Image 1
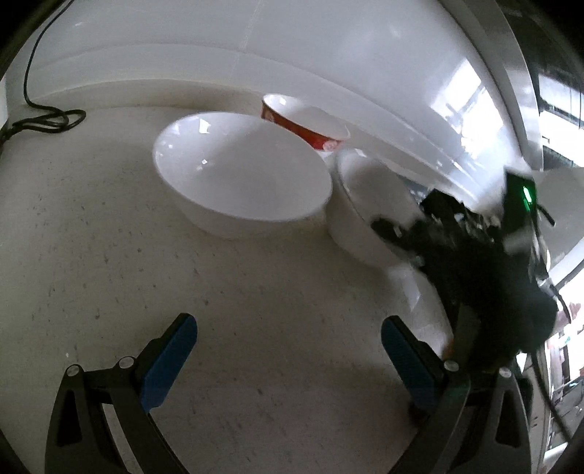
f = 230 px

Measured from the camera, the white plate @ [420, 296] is 0.217 meters away.
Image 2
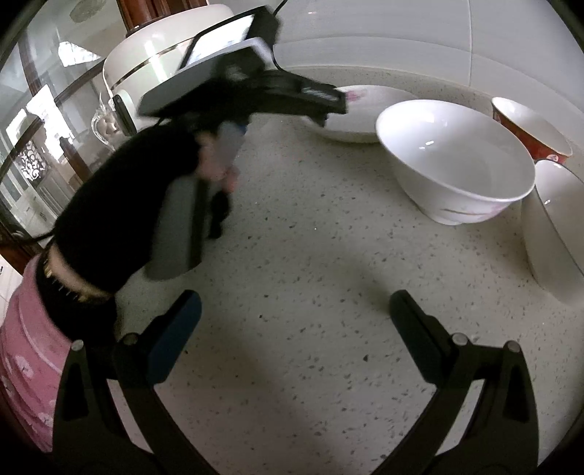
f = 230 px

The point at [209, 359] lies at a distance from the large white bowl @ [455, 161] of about 0.221 meters.
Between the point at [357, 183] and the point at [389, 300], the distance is 0.099 meters.
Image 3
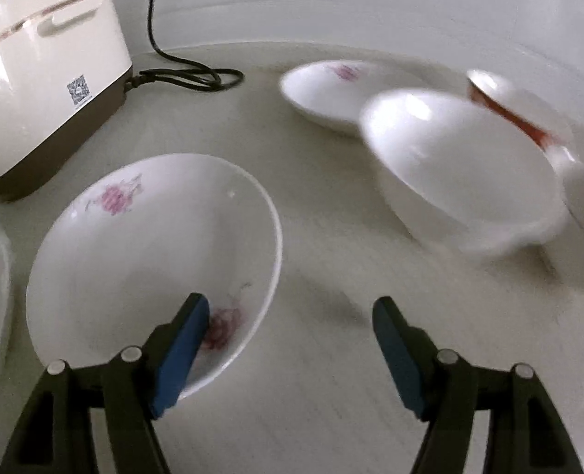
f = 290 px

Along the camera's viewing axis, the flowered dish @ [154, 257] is 0.148 meters out.
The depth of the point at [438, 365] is 0.068 meters.
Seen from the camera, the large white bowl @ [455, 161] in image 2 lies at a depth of 0.136 meters.
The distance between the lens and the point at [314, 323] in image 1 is 0.152 meters.
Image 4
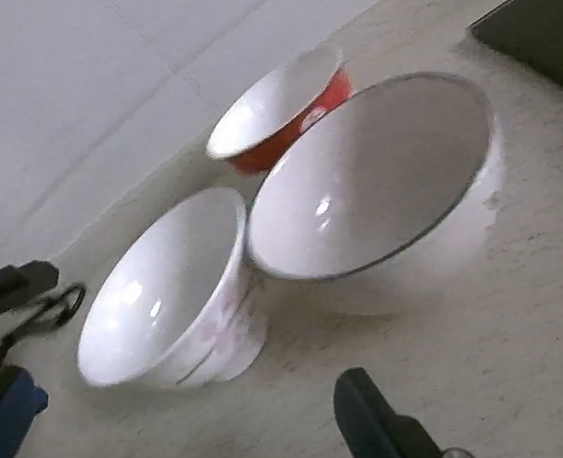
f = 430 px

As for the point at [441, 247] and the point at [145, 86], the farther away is the point at [145, 86].
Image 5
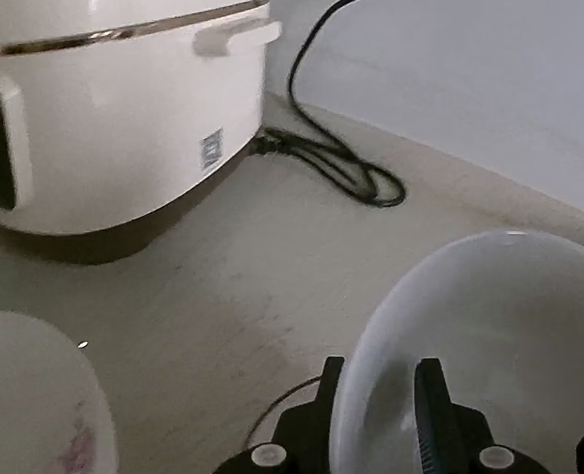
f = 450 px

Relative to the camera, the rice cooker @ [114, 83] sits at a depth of 0.223 meters.
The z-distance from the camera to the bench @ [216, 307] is 0.285 meters.
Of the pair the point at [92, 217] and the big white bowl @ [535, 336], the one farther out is the point at [92, 217].
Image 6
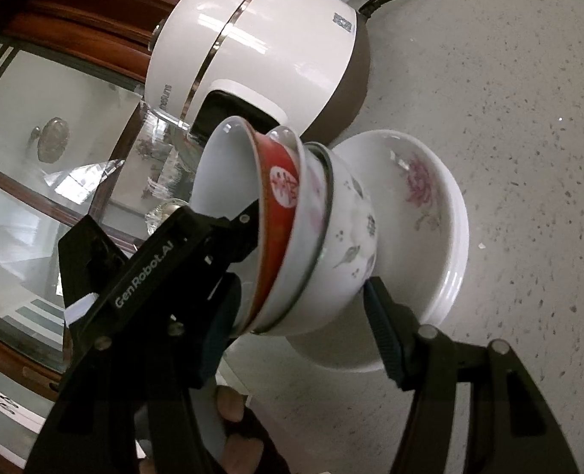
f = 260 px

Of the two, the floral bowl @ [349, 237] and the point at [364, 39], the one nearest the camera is the floral bowl @ [349, 237].
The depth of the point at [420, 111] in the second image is 0.132 meters.
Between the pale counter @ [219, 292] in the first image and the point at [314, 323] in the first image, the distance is 0.068 meters.
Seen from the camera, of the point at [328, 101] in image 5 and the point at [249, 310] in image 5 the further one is the point at [328, 101] in image 5.
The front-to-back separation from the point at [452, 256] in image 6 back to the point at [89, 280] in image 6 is 0.024 meters.
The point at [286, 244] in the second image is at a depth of 0.151 meters.
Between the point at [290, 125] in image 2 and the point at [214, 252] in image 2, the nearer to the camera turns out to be the point at [214, 252] in image 2.
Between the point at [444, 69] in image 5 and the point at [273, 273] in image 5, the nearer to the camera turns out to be the point at [273, 273] in image 5.
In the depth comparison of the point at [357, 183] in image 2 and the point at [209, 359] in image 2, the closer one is the point at [209, 359] in image 2.
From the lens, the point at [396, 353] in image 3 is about 0.085 meters away.
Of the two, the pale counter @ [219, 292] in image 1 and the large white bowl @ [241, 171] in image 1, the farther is the large white bowl.
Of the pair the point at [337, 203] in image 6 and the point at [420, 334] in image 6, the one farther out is the point at [337, 203] in image 6.
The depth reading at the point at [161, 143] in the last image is 0.485 meters.
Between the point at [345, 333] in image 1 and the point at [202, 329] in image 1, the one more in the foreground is the point at [202, 329] in image 1.
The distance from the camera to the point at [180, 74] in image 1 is 0.207 meters.
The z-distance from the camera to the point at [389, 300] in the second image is 0.107 meters.
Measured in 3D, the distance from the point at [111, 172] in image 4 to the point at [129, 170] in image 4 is 0.019 meters.
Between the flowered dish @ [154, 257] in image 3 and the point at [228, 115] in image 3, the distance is 0.161 meters.
